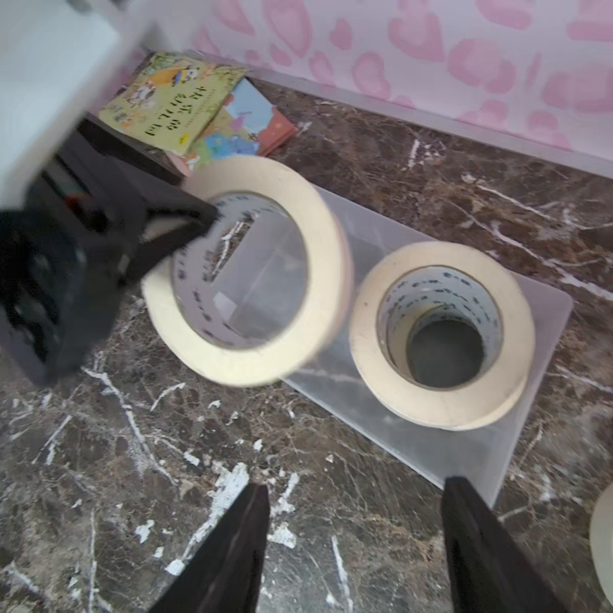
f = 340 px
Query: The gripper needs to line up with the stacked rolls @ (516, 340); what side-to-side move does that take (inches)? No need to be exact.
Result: right 4
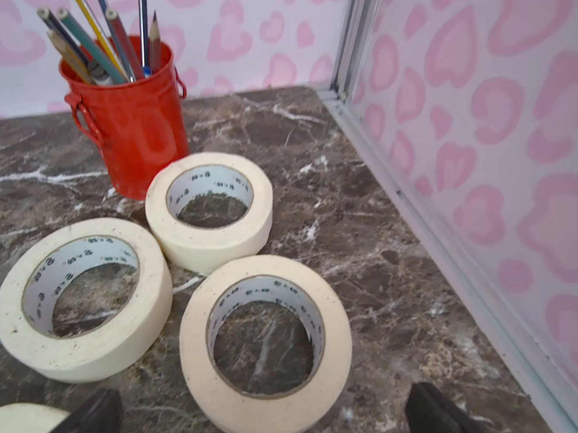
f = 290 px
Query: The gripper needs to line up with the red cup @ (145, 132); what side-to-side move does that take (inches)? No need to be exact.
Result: left 4
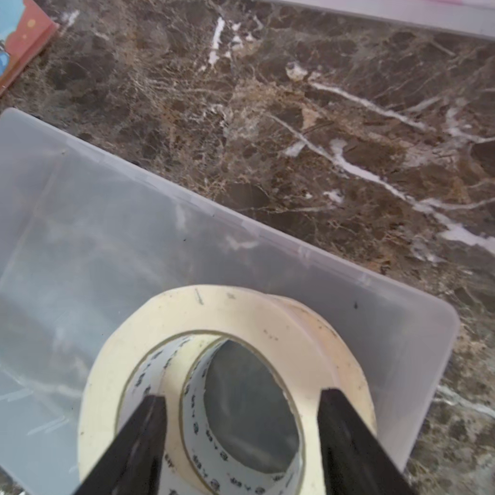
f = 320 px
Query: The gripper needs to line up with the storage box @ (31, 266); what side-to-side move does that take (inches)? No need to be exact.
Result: left 7
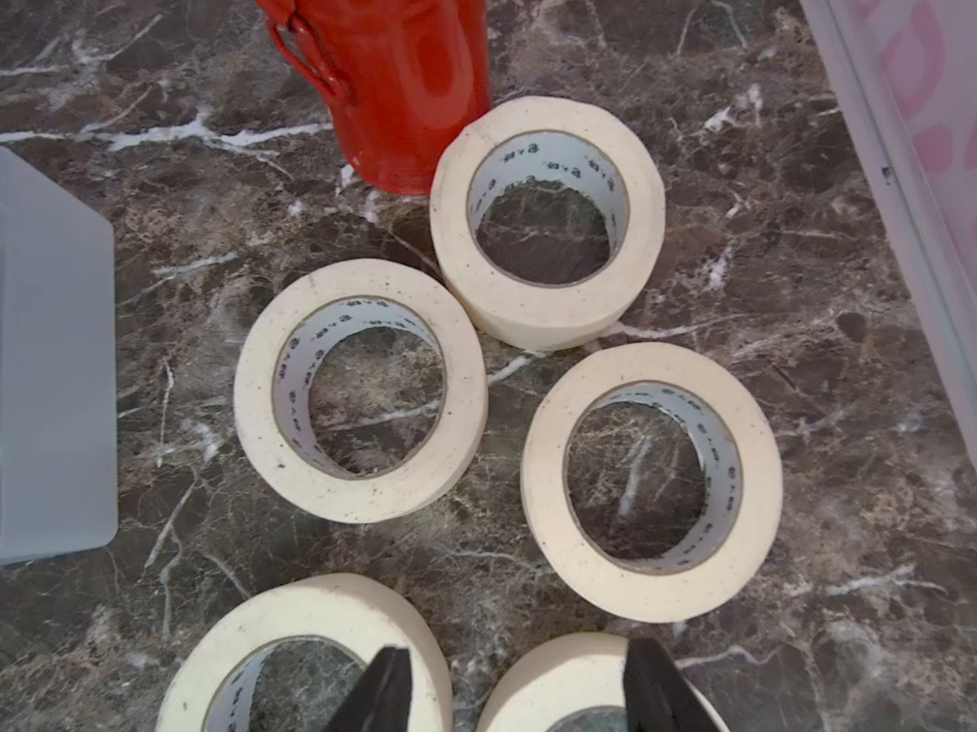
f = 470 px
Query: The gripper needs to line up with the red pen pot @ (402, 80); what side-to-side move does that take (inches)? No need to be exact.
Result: left 2
